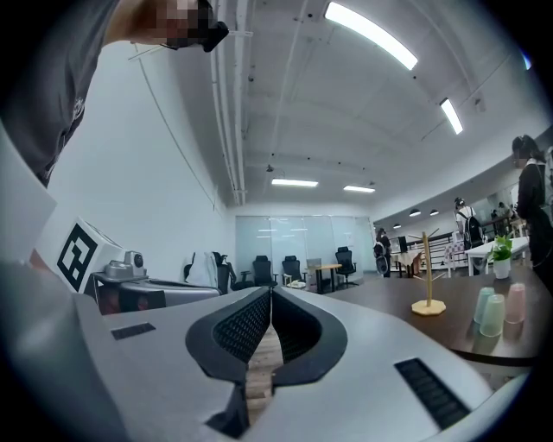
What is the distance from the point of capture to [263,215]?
13.338 ft

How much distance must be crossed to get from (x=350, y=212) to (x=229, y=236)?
445.5cm

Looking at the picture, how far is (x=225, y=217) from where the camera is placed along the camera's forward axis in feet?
12.431

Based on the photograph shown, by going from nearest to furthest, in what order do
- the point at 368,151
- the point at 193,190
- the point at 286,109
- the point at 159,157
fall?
the point at 159,157, the point at 193,190, the point at 286,109, the point at 368,151

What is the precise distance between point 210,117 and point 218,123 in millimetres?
768

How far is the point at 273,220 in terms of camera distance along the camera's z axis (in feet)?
13.384

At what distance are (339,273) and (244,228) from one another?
10.151ft

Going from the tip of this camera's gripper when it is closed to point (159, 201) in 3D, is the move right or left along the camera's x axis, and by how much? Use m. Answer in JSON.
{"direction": "left", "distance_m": 0.944}

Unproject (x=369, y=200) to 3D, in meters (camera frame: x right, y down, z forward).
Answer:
(4.097, -0.942, 4.853)

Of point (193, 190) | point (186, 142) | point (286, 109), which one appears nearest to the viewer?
point (186, 142)

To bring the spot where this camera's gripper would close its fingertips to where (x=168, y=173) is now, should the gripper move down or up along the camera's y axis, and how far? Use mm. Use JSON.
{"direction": "up", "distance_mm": 508}

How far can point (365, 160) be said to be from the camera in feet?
11.064

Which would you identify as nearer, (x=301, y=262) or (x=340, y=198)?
(x=301, y=262)

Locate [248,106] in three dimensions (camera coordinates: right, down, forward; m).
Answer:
(-0.485, -2.209, 1.978)

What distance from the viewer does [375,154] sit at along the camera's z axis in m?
3.092

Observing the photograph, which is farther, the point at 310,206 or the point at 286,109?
the point at 310,206

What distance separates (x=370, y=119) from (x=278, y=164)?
2.583 meters

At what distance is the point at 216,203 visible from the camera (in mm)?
2711

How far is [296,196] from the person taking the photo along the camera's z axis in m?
4.461

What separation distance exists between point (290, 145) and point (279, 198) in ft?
5.766

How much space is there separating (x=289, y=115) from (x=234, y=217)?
10.004 ft

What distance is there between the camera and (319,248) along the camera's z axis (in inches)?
159.39

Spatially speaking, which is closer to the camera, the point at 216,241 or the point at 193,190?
the point at 193,190

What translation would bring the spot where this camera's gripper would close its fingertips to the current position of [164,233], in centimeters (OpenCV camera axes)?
(-95.4, 4.3, 84.4)

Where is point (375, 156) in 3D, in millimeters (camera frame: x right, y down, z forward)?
(3094, -2016, 3149)

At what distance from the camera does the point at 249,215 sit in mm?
3982

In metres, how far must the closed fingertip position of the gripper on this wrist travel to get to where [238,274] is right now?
3.737
